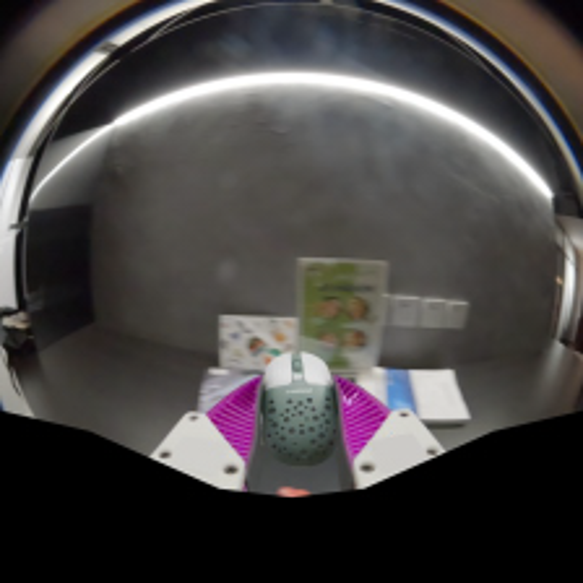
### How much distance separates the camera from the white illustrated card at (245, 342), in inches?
24.1

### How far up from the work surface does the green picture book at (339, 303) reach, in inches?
12.4

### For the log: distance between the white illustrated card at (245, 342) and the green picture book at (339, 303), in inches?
10.9

